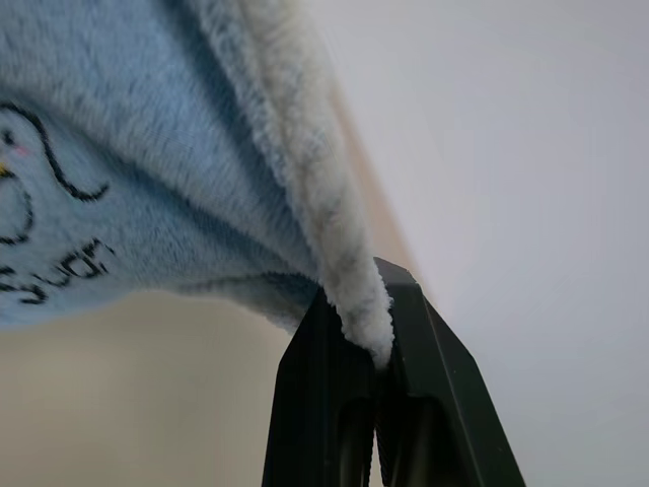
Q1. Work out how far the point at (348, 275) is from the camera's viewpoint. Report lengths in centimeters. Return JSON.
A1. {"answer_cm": 6.6}

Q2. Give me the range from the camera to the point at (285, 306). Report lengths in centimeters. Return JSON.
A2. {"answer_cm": 9.0}

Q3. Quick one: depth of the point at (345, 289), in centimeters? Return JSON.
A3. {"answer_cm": 6.5}

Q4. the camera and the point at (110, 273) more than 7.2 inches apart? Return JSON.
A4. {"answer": false}

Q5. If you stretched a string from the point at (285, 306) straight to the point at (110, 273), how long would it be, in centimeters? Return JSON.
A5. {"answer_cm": 4.4}

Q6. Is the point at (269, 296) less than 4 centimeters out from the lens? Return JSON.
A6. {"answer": false}

